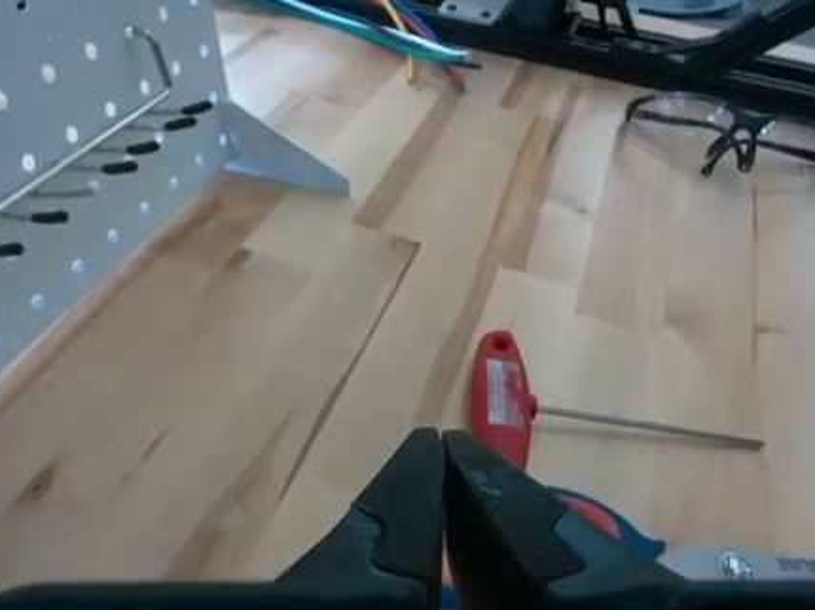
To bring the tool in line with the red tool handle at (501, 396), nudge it right.
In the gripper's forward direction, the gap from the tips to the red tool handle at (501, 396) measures 0.130m.
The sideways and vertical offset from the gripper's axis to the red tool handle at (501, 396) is 0.036m right and 0.048m down.
